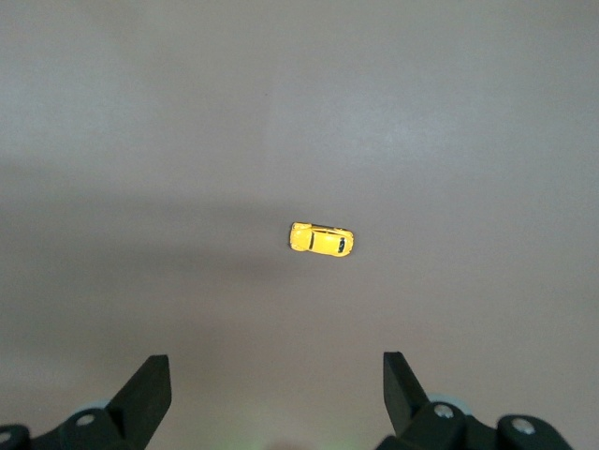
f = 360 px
Figure out whether the yellow beetle car at 321,239 lies left or right of the hand. Tell me briefly. -> Right, as far as I can tell.
Distance of the yellow beetle car at 321,239 from the lens? Tell me briefly. -> About 0.584 m.
